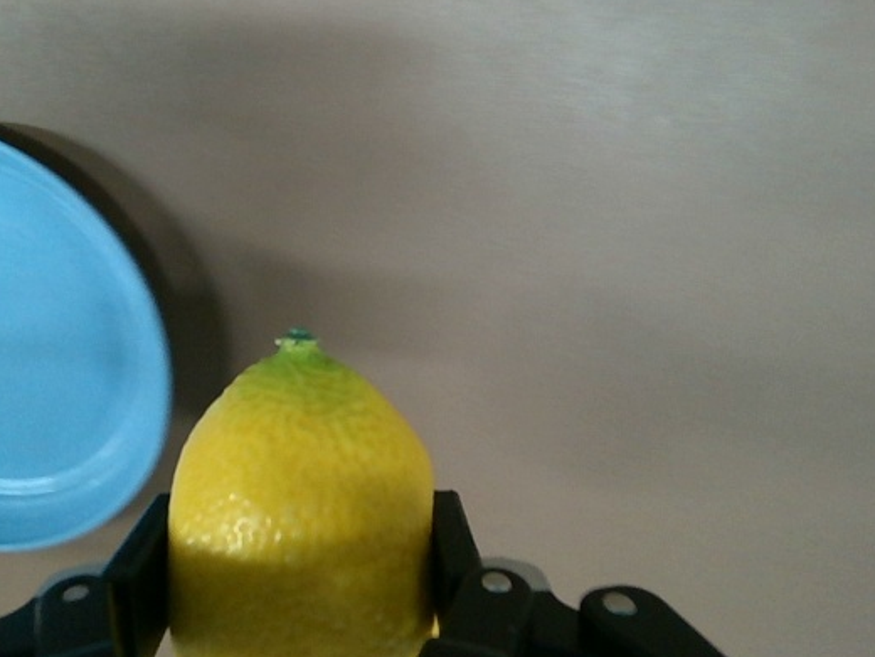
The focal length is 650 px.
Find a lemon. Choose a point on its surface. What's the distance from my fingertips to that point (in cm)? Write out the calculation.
Where the fingertips would meet: at (305, 516), depth ≈ 16.4 cm
Lemon: at (305, 482), depth ≈ 11.9 cm
Forward = object depth - fingertip depth = 11.9 - 16.4 = -4.5 cm
Right of the fingertips ≈ 0.3 cm
Down from the fingertips ≈ -2.3 cm
Total distance = sqrt(forward^2 + right^2 + down^2) = sqrt((-4.5)^2 + 0.3^2 + (-2.3)^2) = 5.1 cm
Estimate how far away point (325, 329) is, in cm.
27.2
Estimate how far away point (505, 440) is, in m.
0.279
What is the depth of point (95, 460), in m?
0.292
